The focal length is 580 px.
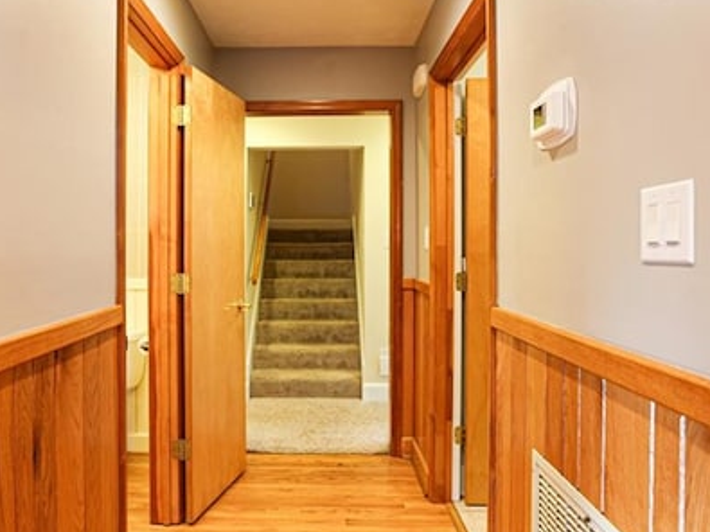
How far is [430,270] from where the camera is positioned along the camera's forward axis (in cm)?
277

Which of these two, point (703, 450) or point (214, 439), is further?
point (214, 439)

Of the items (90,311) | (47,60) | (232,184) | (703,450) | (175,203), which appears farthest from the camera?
(232,184)

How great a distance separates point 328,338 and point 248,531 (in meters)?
2.96

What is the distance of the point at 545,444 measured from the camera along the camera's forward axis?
1.41 meters

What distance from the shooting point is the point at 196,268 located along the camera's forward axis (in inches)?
95.8

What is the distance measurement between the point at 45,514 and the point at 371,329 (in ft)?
11.8

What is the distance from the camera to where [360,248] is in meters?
5.34

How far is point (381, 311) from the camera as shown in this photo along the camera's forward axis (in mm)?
4783

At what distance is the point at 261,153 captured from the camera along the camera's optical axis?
6.24m

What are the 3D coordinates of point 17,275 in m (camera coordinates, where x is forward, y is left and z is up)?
(1.13, 0.69, -0.02)

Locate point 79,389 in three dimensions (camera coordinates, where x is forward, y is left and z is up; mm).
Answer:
(1425, 702, -313)

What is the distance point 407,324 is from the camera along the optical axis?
3281 millimetres

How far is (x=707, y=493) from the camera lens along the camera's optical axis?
0.88m

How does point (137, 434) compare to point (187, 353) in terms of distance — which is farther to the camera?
point (137, 434)

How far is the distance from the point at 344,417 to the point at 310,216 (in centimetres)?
369

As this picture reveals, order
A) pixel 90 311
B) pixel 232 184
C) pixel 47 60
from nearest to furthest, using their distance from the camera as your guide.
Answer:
pixel 47 60
pixel 90 311
pixel 232 184

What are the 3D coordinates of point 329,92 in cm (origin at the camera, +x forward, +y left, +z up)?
(319, 15, 97)

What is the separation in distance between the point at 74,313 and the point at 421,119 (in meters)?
2.17

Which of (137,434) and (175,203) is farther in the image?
(137,434)

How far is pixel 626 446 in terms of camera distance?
1.07m

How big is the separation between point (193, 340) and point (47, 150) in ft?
4.24

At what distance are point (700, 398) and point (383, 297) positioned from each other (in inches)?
156
